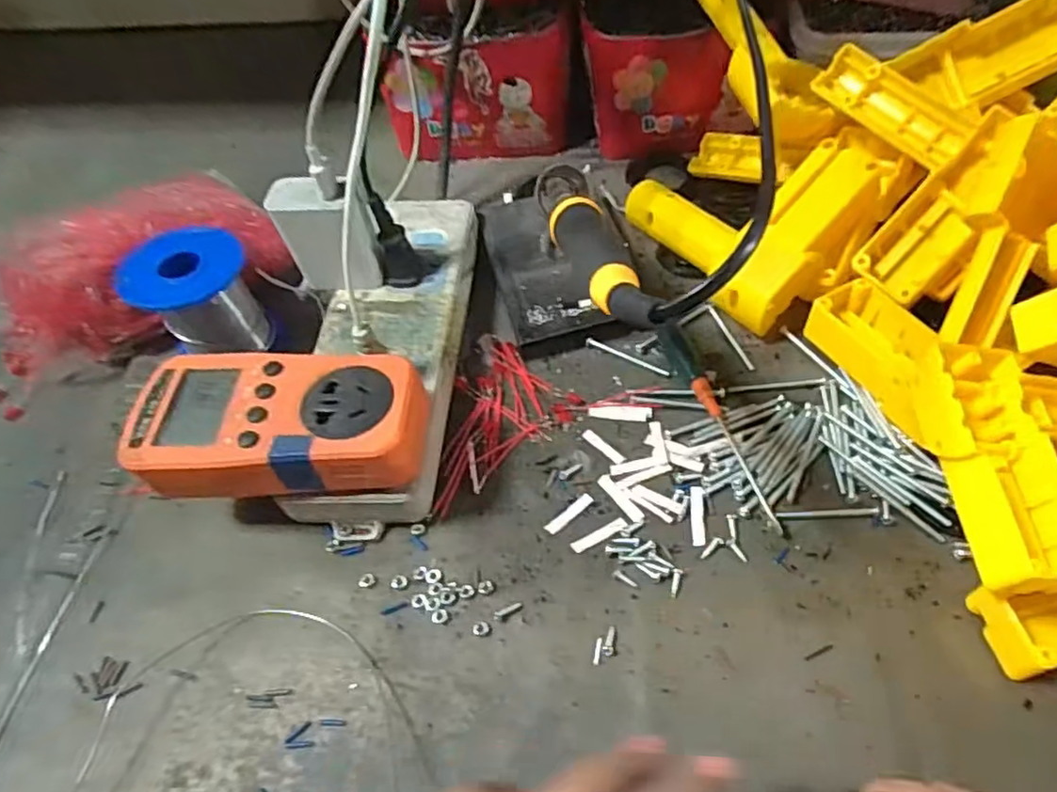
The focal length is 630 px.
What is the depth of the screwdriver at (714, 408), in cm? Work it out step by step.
Opposite edges: (662, 324), (784, 537)
Physical size across the view ≈ 13.7 cm
Size in pixels = √((784 - 662)² + (537 - 324)²) = 245 px
Distance from the camera = focal length · physical size / size in pixels = 630 · 13.7 / 245 = 35.2 cm
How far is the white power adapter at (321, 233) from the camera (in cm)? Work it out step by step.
Opposite edges: (298, 176), (361, 290)
Physical size across the view ≈ 7.5 cm
Size in pixels = √((361 - 298)² + (290 - 176)²) = 130 px
Distance from the camera = focal length · physical size / size in pixels = 630 · 7.5 / 130 = 36.3 cm
